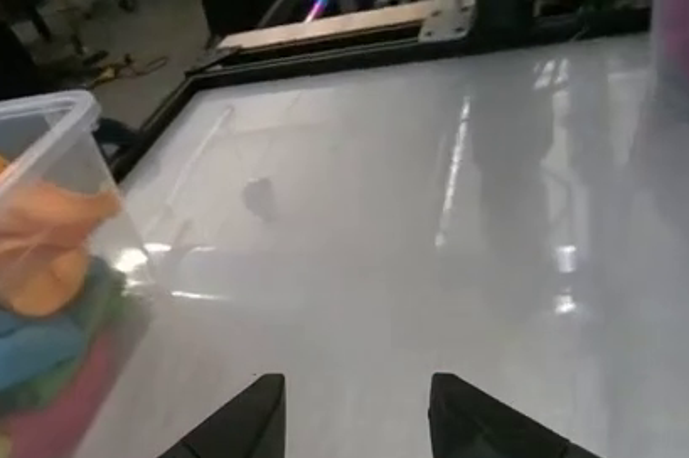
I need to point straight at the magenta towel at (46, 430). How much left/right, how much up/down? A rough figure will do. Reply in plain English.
Aligning the claw with the magenta towel at (46, 430) in the gripper's frame takes 17 centimeters to the left and 12 centimeters down.
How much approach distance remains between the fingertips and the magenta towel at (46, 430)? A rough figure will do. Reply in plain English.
The forward offset of the magenta towel at (46, 430) from the gripper's fingertips along the tool axis is 17 centimeters.
